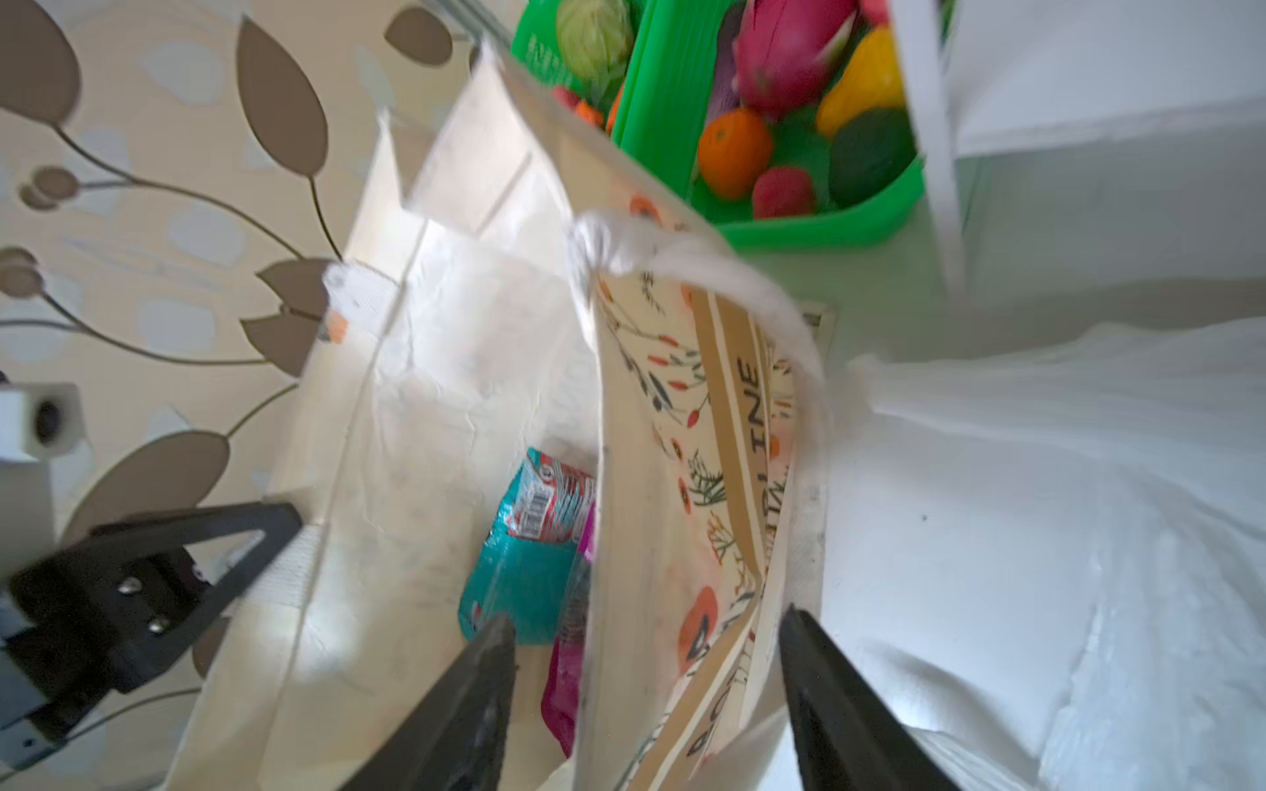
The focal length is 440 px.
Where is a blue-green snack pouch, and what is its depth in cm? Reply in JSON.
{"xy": [516, 583], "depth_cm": 30.8}
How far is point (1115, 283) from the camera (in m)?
0.261
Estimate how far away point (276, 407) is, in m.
0.560
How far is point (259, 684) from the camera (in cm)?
22.5
